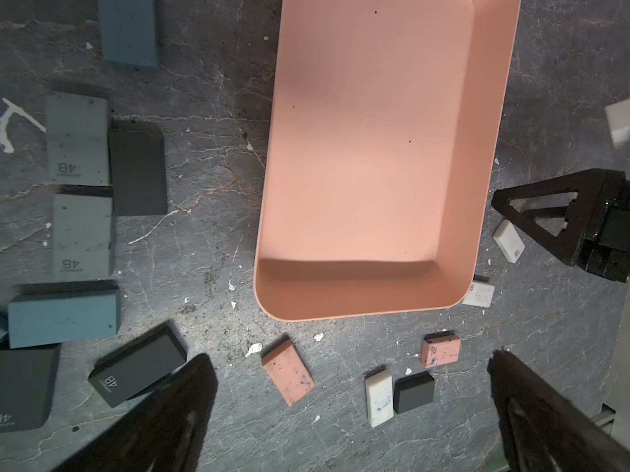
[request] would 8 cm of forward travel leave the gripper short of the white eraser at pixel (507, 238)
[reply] yes
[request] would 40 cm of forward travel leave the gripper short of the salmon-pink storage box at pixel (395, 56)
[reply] no
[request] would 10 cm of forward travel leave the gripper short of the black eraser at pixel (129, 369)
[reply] no
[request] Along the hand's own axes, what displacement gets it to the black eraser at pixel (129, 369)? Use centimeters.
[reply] 13.6 cm left, 6.9 cm down, 5.0 cm forward
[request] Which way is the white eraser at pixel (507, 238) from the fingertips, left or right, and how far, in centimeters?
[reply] 17.3 cm right
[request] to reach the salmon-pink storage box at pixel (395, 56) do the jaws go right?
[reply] yes
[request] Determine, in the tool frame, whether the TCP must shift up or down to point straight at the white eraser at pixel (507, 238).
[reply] down
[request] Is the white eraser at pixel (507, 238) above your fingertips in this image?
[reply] yes
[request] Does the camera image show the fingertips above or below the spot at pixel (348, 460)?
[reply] above
